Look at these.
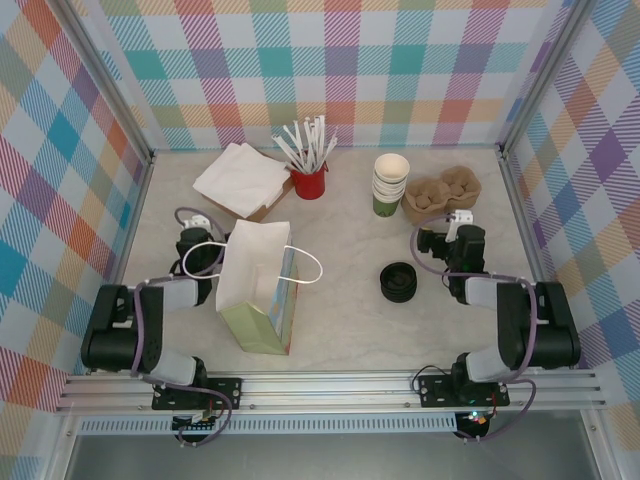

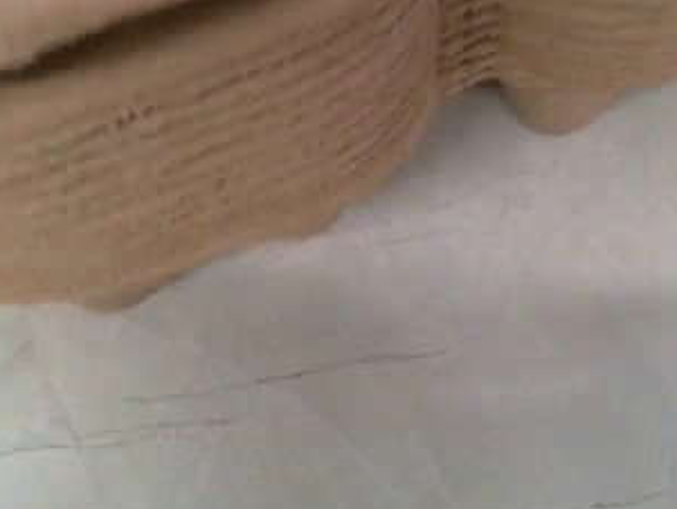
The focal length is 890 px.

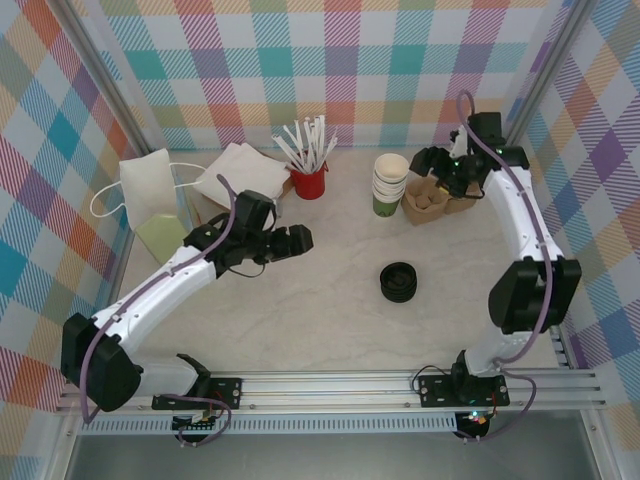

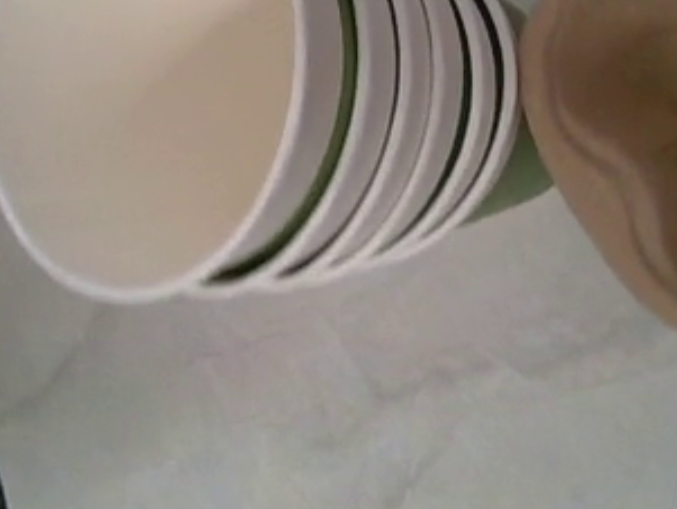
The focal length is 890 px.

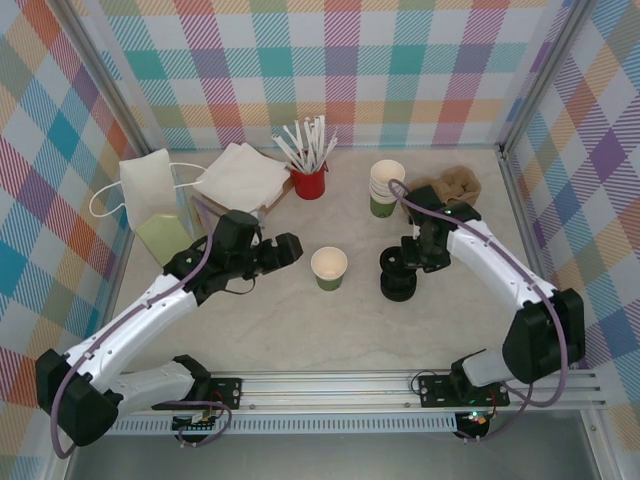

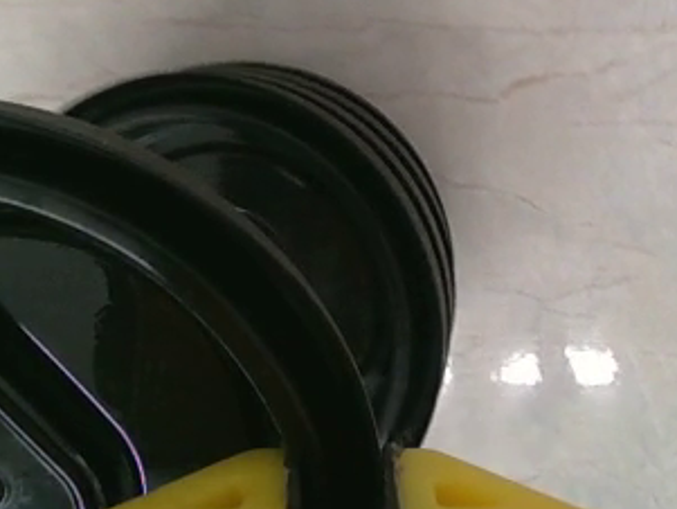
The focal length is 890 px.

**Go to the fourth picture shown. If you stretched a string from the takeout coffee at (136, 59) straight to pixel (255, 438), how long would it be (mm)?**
241 millimetres

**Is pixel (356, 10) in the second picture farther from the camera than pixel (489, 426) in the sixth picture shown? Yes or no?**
No

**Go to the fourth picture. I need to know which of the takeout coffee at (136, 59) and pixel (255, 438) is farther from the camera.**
Pixel (255, 438)

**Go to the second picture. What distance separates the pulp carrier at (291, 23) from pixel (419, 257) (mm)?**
90 millimetres

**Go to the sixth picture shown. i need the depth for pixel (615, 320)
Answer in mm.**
217 millimetres

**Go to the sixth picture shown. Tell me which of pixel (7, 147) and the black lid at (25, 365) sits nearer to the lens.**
Pixel (7, 147)

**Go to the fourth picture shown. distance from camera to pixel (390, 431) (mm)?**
365 millimetres

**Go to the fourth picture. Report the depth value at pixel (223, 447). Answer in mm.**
415 millimetres

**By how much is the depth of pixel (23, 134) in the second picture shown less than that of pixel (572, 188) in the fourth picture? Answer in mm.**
102 millimetres

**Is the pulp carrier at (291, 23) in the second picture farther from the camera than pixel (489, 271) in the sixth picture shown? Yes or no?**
No

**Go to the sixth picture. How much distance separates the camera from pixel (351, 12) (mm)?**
194 millimetres

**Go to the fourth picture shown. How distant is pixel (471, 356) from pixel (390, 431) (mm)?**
49 millimetres

